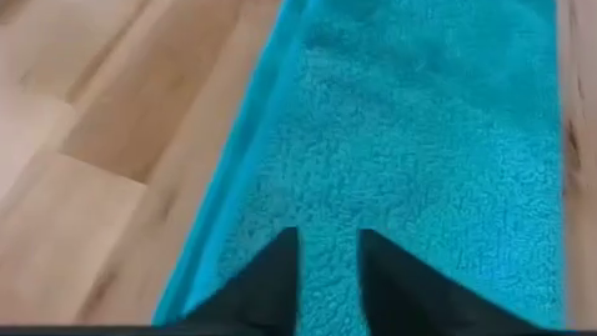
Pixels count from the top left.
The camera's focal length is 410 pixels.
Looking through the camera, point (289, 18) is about 8.6 inches away.
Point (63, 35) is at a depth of 7.4 inches.
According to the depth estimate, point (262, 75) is 7.8 inches from the camera.
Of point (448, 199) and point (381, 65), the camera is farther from point (381, 65).
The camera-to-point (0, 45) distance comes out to 7.1 inches.
